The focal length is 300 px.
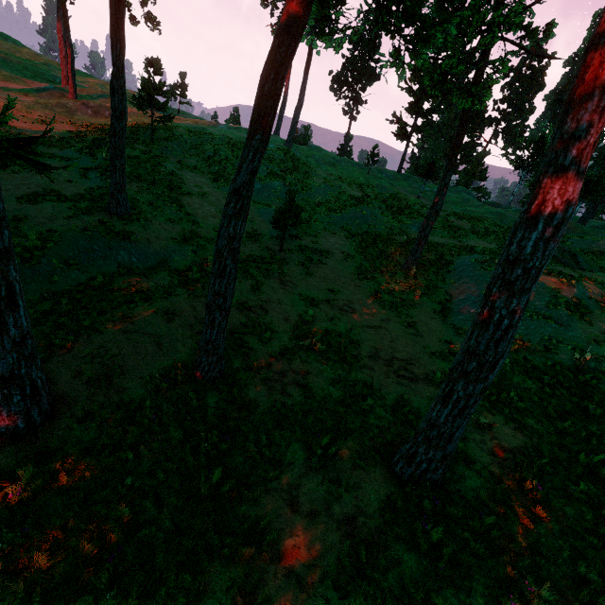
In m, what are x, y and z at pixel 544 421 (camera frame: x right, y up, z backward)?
(6.96, -3.40, -8.68)

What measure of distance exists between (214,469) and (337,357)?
18.4 feet

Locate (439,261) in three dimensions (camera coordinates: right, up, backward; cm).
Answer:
(924, 278, -2047)

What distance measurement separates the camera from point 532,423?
8.71m

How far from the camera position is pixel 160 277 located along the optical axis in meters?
12.1

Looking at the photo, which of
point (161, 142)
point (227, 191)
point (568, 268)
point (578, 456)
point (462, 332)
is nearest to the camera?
point (578, 456)

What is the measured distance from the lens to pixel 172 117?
27078 mm

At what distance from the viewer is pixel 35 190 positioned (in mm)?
14477

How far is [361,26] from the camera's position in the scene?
6387 millimetres

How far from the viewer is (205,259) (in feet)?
46.4

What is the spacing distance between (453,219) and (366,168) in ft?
52.5

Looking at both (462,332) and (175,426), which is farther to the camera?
(462,332)

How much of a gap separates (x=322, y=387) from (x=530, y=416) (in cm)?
620

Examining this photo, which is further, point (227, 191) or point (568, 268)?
point (227, 191)

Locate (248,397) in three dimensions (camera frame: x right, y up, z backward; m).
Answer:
(-1.47, -2.58, -8.20)

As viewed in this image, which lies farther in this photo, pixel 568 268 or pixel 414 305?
pixel 568 268

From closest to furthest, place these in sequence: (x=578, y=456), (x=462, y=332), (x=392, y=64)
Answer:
(x=392, y=64) < (x=578, y=456) < (x=462, y=332)

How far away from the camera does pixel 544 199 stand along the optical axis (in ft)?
15.0

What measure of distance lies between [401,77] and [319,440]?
992 cm

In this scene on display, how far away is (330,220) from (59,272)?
18526 millimetres

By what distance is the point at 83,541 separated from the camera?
189 inches

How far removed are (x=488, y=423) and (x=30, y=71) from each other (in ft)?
212

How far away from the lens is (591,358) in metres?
11.0
